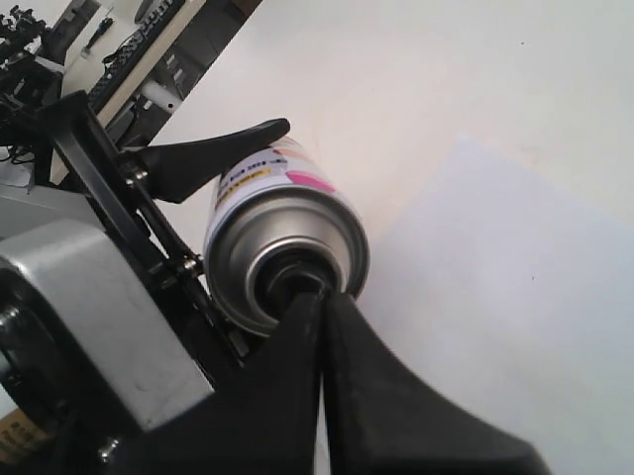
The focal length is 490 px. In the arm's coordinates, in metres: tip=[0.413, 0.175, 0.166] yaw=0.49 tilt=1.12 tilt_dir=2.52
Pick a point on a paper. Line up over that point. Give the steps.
Paper: pixel (498, 292)
Where the gripper would land: (577, 452)
Gap right in the image ≈ -0.023 m
Gap up in the image ≈ 0.094 m
Image right, in the arm's axes = (cos(yaw), sin(yaw)) = (cos(0.49), sin(0.49)) = (0.882, 0.471)
Image up, in the arm's axes = (-sin(yaw), cos(yaw)) = (-0.471, 0.882)
Move = gap right × image right + gap up × image up = -0.023 × (0.882, 0.471) + 0.094 × (-0.471, 0.882) = (-0.065, 0.072) m
Goal = tip + move = (0.413, 0.175) + (-0.065, 0.072) = (0.348, 0.247) m
Distance to move = √((-0.065)² + 0.072²) = 0.097 m
Lined up to begin with (within 0.02 m)? 0.097 ≥ 0.02, so no
